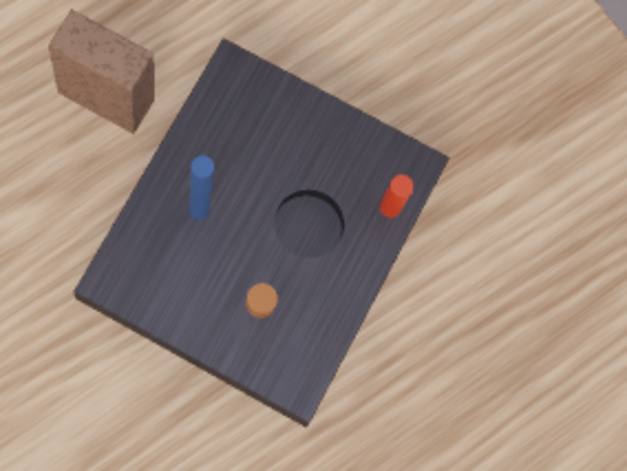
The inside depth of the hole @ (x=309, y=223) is 11 mm.
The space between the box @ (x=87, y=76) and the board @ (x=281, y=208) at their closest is 15 mm.
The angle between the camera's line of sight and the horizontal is 76 deg.
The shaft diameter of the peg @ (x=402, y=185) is 9 mm.
